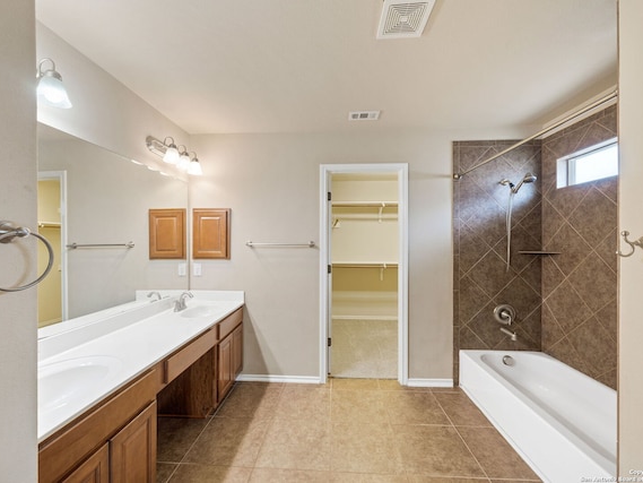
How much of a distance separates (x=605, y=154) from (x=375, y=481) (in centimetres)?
280

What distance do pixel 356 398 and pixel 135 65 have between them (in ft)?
9.93

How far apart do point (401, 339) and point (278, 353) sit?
4.02 feet

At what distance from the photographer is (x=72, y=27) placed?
4.56 feet

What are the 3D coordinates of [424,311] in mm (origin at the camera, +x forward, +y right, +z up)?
(2691, 997, -684)

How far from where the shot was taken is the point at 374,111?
2311 mm

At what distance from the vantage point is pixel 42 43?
135cm

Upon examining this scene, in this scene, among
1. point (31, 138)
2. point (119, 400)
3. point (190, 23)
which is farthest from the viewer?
point (190, 23)

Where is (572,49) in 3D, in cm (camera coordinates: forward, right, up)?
(162, 145, 111)

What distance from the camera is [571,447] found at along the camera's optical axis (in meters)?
1.51

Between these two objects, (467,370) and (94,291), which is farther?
(467,370)

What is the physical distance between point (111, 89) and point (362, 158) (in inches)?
80.4

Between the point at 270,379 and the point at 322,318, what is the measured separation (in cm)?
81

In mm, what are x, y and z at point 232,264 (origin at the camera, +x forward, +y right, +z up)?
(2748, -909, -231)

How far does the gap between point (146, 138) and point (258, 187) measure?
100 centimetres

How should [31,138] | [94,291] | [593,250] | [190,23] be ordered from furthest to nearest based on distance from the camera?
[593,250] > [94,291] > [190,23] > [31,138]

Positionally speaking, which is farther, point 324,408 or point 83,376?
point 324,408

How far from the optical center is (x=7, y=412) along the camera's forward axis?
69 centimetres

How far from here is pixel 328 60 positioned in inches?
66.3

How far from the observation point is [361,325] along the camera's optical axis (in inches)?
179

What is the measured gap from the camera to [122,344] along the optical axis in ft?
5.23

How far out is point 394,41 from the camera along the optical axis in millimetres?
1527
